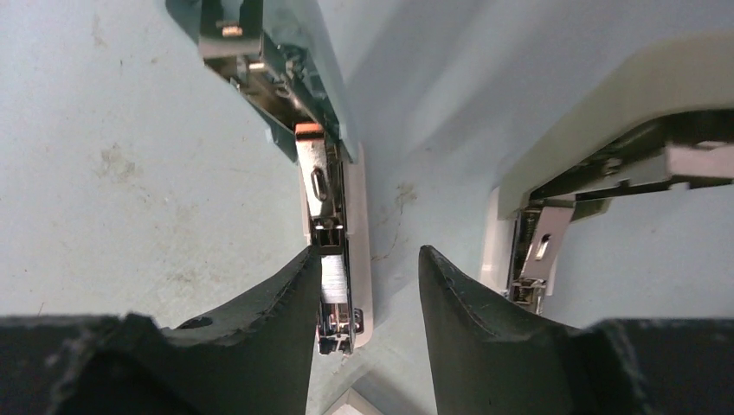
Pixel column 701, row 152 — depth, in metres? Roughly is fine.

roughly 0.07 metres

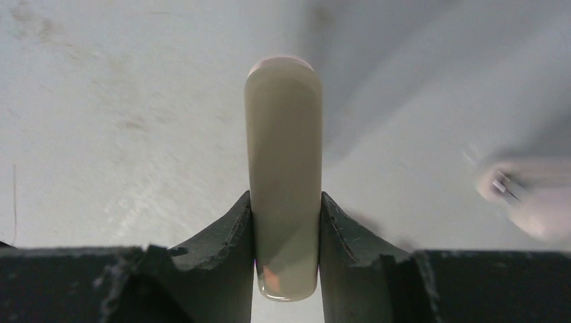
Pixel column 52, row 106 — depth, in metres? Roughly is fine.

roughly 0.17 metres

